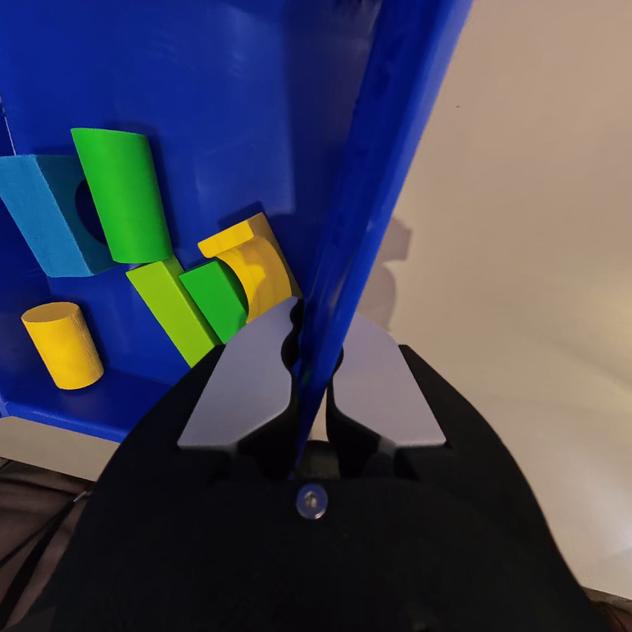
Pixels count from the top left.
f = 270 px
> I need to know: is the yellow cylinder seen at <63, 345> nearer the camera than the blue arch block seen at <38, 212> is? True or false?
False.
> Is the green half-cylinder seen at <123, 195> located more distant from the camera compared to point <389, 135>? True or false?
True.
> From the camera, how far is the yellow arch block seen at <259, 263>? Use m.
0.153 meters, roughly.
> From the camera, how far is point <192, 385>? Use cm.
Estimated at 8.0 centimeters.
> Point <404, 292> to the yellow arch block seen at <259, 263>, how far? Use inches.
About 3.7 inches, straight-line.
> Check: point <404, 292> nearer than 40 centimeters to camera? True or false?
True.
